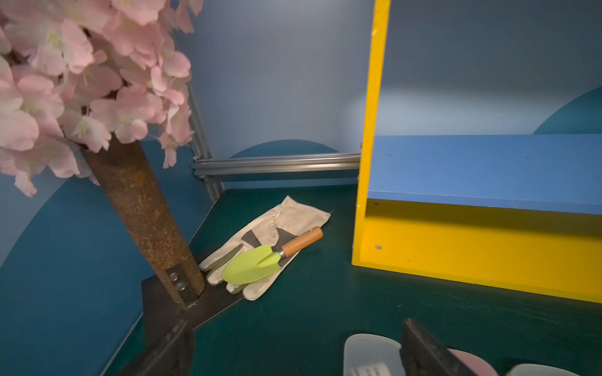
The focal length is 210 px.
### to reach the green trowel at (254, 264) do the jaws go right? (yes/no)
no

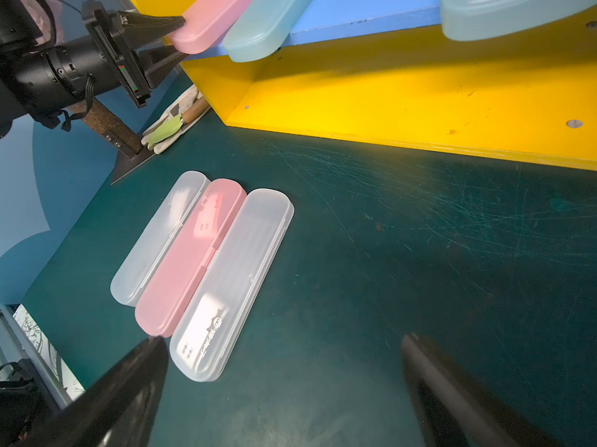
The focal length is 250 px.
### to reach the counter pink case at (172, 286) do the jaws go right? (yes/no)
no

